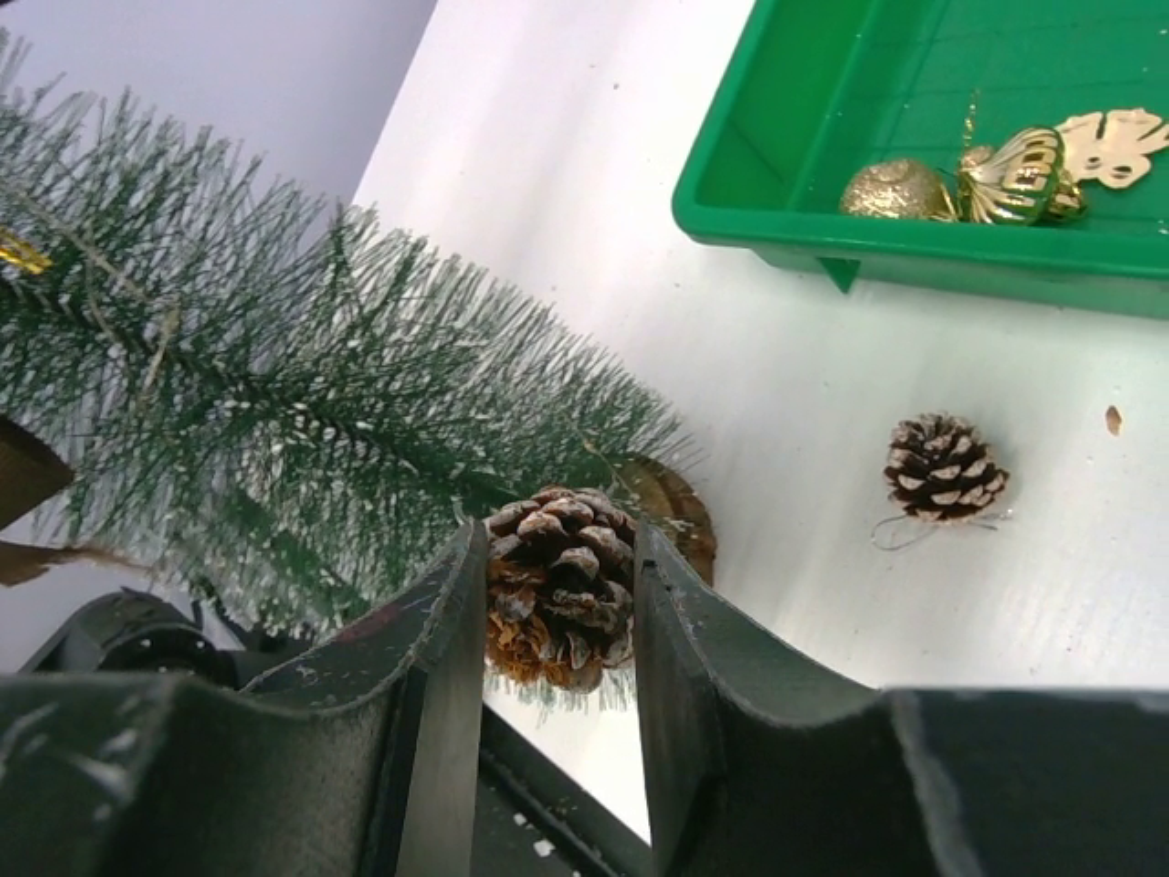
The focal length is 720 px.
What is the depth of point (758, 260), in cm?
33.2
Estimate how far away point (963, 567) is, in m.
0.242
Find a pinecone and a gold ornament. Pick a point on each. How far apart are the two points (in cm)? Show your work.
Pinecone: at (943, 475), depth ≈ 22.6 cm
Gold ornament: at (903, 187), depth ≈ 26.0 cm
Difference across the image ≈ 10.4 cm
Depth difference = 26.0 - 22.6 = 3.4 cm
Total distance = √(difference across the image² + depth difference²) = √(10.4² + 3.4²) = 10.9 cm
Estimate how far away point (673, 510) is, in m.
0.284
